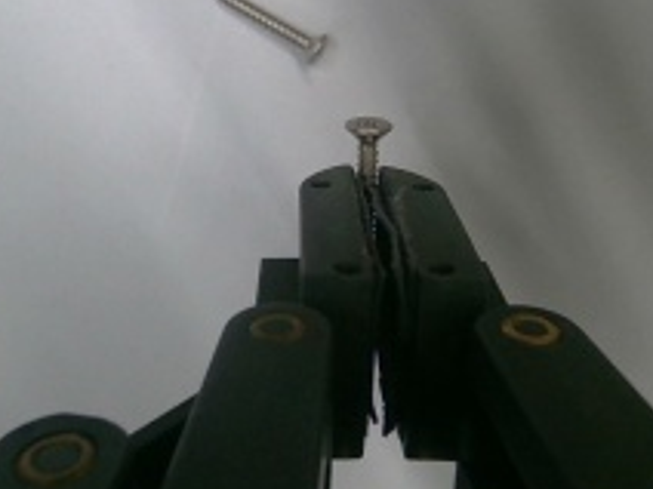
So how far away from us is the spot at (x=90, y=10) in this picture?
A: 13.1 centimetres
B: 21.2 centimetres
=> A
How far back from the lens is the spot at (x=278, y=358)?
A: 6.8 centimetres
B: 4.5 centimetres
C: 15.9 centimetres
D: 10.4 centimetres
=> A
From where this photo was taken, how far away is the spot at (x=368, y=81)?
A: 21.9 centimetres
B: 13.6 centimetres
=> B
distance from camera to the spot at (x=204, y=149)?
A: 5.6 centimetres
B: 3.6 centimetres
C: 8.8 centimetres
D: 13.8 centimetres
=> D
Please report the distance between the lens and the spot at (x=328, y=413).
A: 3.6 centimetres
B: 6.5 centimetres
=> B
Guess how far the spot at (x=180, y=373) is from the lens.
A: 28.3 centimetres
B: 4.1 centimetres
C: 7.8 centimetres
D: 14.9 centimetres
=> D
If I'm looking through this camera, how far away is the spot at (x=485, y=112)?
A: 19.4 centimetres
B: 13.8 centimetres
C: 27.3 centimetres
D: 9.8 centimetres
=> B
